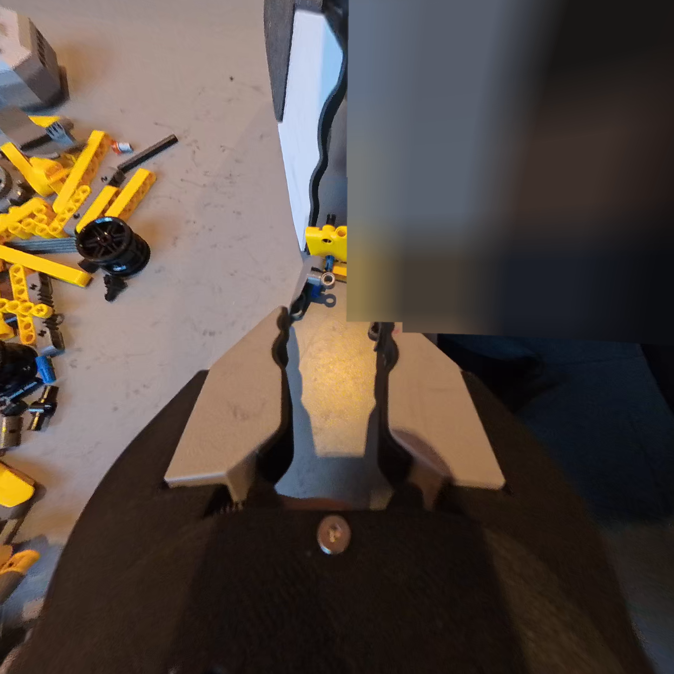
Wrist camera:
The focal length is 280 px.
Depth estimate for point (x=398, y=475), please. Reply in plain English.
The distance between the lens and point (x=398, y=475) is 7.3 cm.
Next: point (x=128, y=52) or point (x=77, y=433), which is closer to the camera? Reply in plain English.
Of point (x=128, y=52) and point (x=77, y=433), the shallower in depth is point (x=77, y=433).
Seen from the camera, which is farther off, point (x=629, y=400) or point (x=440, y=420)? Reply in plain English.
Of point (x=629, y=400) and point (x=440, y=420), the one with the larger depth is point (x=629, y=400).
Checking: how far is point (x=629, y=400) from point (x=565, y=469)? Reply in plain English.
Measured in 3D, the distance from point (x=629, y=400) to point (x=565, y=469) is 8.4 cm.
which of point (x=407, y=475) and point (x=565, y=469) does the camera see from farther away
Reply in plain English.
Given point (x=407, y=475) and point (x=565, y=469), the farther one from the lens is point (x=565, y=469).
